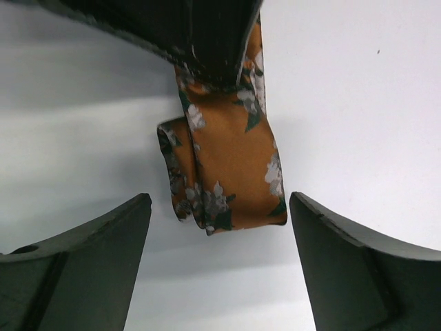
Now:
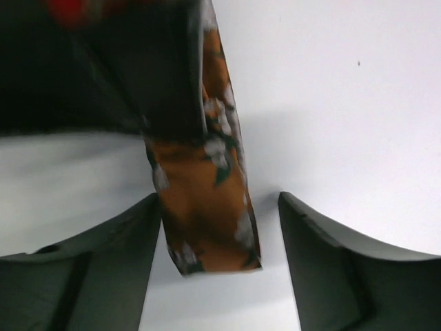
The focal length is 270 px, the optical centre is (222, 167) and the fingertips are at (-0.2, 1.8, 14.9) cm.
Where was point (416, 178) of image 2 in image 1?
[417, 173]
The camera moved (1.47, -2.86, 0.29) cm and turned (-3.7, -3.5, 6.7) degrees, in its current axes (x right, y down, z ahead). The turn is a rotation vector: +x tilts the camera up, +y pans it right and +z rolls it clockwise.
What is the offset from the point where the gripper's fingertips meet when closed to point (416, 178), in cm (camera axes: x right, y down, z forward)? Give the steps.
In image 1: (417, 173)
Lens distortion: small
Corrected for the turn = (417, 173) rotated by (3.7, 3.5, -6.7) degrees = (442, 130)
Shift in y = 130 − 178 = -48 px
Pixels from centre = 130 − 167 = -37 px
Depth = (focal length × move down − pixels from centre × move ahead) ÷ shift = (270 × (-2.86) − (-37) × 0.29) ÷ (-48) = (-772.2 − (-10.73)) ÷ (-48) = -761.47 ÷ (-48) = 15.9 cm
Right of the camera ≈ 11.6 cm
Down from the camera ≈ 0.7 cm
Offset = (right, down, depth) − fingertips = (11.6, 0.7, 15.9) − (-0.2, 1.8, 14.9) = (11.8, -1.1, 1.0) cm
Would the fingertips close on that exact spot? no
